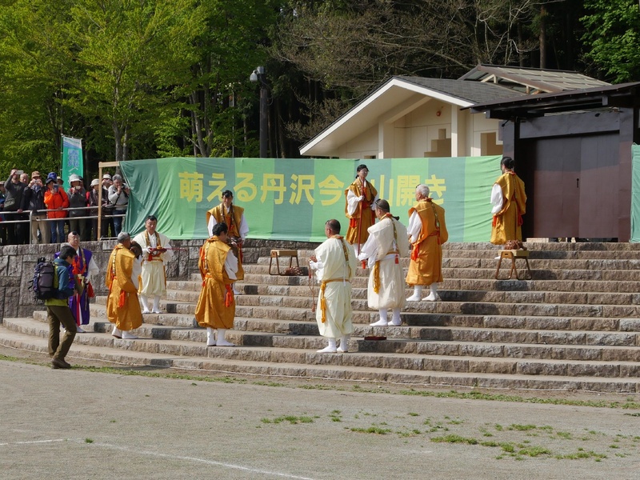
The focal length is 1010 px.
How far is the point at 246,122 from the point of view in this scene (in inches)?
1890

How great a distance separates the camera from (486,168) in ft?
64.7

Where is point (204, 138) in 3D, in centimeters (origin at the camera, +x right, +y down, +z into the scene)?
(-485, -425, 4222)

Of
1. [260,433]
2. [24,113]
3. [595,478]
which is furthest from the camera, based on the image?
[24,113]

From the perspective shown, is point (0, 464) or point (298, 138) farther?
point (298, 138)

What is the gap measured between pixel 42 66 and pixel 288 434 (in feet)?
88.7

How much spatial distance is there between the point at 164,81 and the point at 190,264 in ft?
43.4

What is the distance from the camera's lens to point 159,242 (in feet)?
61.2

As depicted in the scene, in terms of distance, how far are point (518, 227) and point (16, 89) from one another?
21.9m

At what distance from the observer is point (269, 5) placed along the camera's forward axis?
45094 mm

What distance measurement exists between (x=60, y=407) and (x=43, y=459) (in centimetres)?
281

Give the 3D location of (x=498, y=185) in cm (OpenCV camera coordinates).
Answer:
(303, -93, 1703)

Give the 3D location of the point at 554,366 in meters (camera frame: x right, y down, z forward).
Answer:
(2.91, 1.57, 12.48)

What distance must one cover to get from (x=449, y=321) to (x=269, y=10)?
101 feet

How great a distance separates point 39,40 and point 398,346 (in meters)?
23.0

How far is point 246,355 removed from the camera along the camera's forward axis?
14.5m

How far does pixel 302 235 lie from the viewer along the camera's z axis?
68.8 feet

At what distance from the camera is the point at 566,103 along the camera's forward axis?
61.7 feet

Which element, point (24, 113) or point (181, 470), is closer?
point (181, 470)

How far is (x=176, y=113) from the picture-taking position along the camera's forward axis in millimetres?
40625

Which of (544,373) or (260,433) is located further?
(544,373)

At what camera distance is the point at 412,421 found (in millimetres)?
9703

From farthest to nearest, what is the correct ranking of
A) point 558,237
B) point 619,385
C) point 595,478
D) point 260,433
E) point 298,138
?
1. point 298,138
2. point 558,237
3. point 619,385
4. point 260,433
5. point 595,478
